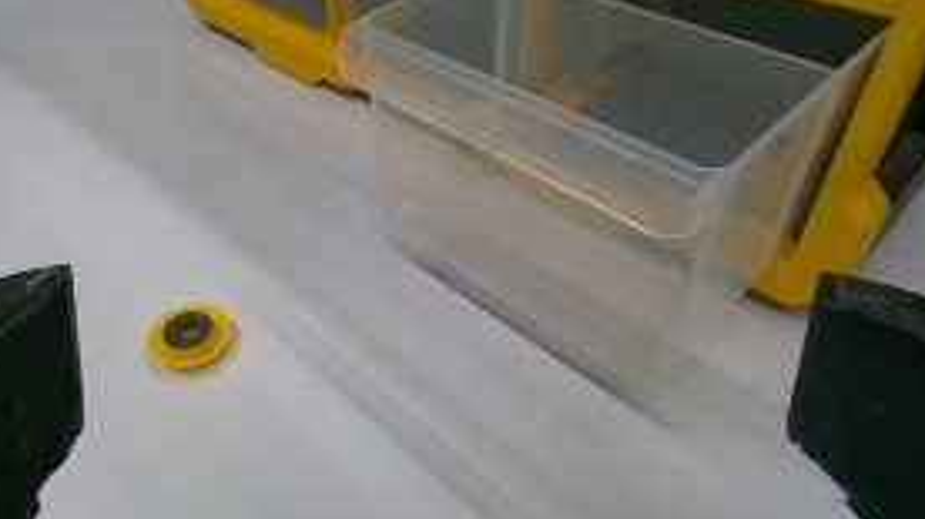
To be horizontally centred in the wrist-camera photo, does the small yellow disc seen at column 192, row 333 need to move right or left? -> Right
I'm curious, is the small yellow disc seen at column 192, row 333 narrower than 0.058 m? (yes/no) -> Yes
